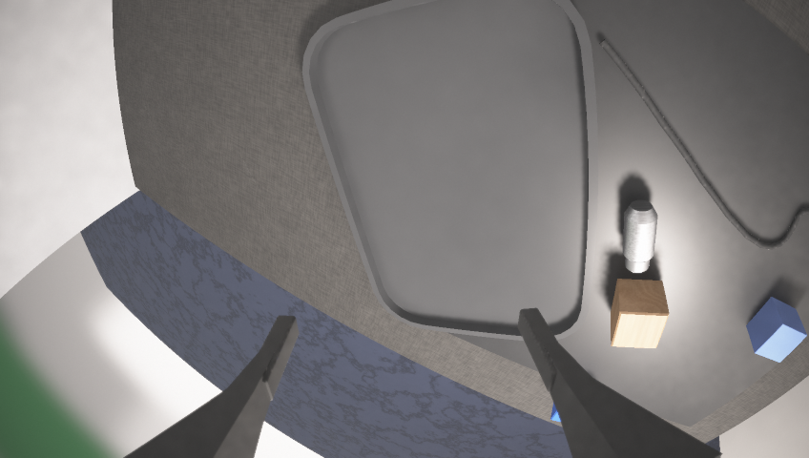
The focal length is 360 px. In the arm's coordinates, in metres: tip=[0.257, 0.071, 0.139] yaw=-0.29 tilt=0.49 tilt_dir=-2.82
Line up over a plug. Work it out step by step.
Plug: at (639, 235)
Where the gripper would land: (492, 158)
Error right in the picture ≈ 0.107 m
Error up in the picture ≈ -0.023 m
Picture right, in the arm's axes = (cos(yaw), sin(yaw)) = (cos(-0.29), sin(-0.29)) = (0.958, -0.286)
Picture up, in the arm's axes = (-sin(yaw), cos(yaw)) = (0.286, 0.958)
Move = error right × picture right + error up × picture up = 0.107 × (0.958, -0.286) + (-0.023) × (0.286, 0.958) = (0.096, -0.053) m
Goal = tip + move = (0.257, 0.071) + (0.096, -0.053) = (0.353, 0.018) m
Distance to move = √(0.096² + (-0.053)²) = 0.110 m
Lined up already (within 0.02 m)? 0.110 ≥ 0.02, so no
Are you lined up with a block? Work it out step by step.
Block: at (638, 313)
Where the gripper would land: (492, 158)
Error right in the picture ≈ 0.125 m
Error up in the picture ≈ -0.077 m
Picture right, in the arm's axes = (cos(yaw), sin(yaw)) = (cos(-0.29), sin(-0.29)) = (0.958, -0.286)
Picture up, in the arm's axes = (-sin(yaw), cos(yaw)) = (0.286, 0.958)
Move = error right × picture right + error up × picture up = 0.125 × (0.958, -0.286) + (-0.077) × (0.286, 0.958) = (0.098, -0.110) m
Goal = tip + move = (0.257, 0.071) + (0.098, -0.110) = (0.355, -0.039) m
Distance to move = √(0.098² + (-0.110)²) = 0.147 m
Lined up (within 0.02 m)? 0.147 ≥ 0.02, so no
